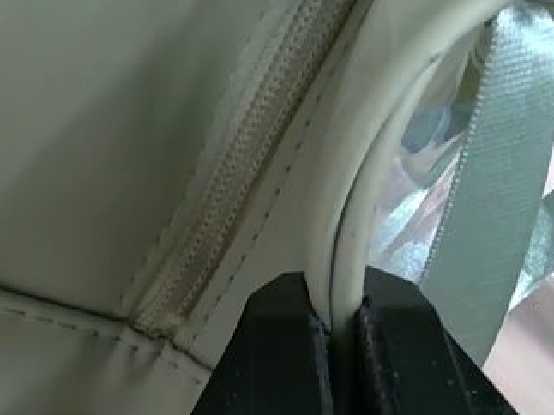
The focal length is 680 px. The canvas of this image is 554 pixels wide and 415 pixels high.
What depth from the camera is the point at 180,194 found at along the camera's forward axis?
0.109 m

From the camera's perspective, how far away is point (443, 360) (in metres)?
0.068

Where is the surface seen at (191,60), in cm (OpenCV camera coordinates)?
(-1.3, -2.2, 10.2)

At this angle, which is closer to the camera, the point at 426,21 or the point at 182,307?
the point at 426,21

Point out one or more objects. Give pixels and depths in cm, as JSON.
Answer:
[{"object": "zipper", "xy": [256, 124], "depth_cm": 10.1}]

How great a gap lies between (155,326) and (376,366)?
0.054 meters

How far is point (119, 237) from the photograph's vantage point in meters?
0.110

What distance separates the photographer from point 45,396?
11.5 cm

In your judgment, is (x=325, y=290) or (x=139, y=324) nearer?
(x=325, y=290)

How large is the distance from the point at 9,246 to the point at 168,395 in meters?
0.036

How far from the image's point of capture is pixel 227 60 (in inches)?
4.01

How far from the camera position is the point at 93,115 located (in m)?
0.103

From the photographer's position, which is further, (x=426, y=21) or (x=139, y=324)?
(x=139, y=324)

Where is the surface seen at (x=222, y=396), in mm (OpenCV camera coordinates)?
(-5, 19, 65)

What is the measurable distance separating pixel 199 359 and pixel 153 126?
38mm

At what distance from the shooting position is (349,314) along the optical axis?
81mm

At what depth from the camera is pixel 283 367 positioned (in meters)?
0.067
